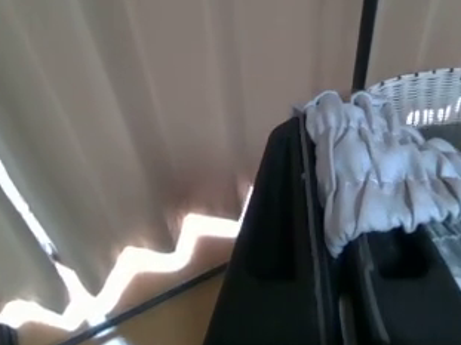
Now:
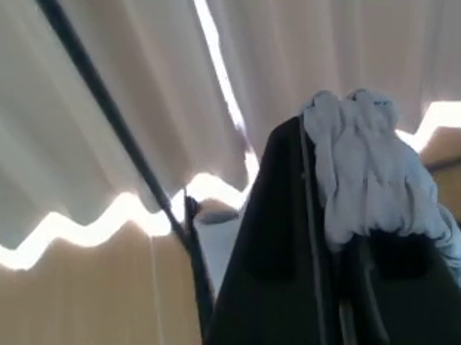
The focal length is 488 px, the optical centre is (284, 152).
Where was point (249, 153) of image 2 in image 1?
[63, 272]
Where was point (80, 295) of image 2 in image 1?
out of view
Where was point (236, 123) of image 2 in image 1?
[43, 244]
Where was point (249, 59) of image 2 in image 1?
[47, 179]
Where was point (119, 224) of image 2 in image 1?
out of view
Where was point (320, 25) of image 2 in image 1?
[120, 136]
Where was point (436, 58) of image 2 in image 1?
[244, 147]
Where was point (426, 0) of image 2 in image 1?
[222, 100]
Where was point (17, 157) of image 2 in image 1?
out of view
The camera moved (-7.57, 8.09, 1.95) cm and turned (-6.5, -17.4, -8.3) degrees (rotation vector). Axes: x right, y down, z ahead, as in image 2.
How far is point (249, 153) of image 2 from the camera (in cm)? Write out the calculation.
Same point in image 1: (63, 272)
Lens distortion: small
Without the rotation = (63, 272) rotated by (6.5, 17.4, 8.3) degrees = (217, 187)
Parallax in y = 187 - 153 = 34 px
Pixels from centre = 187 - 152 = 35 px
Depth = (focal length * move down - pixels from centre * move ahead) / parallax = (488 * 8.09 - 35 * 1.95) / 34 = (3947.92 - 68.25) / 34 = 3879.67 / 34 = 114.1 cm
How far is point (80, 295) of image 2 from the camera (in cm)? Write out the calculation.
Same point in image 1: out of view, so can't triangulate
Estimated depth ~ 111.0 cm
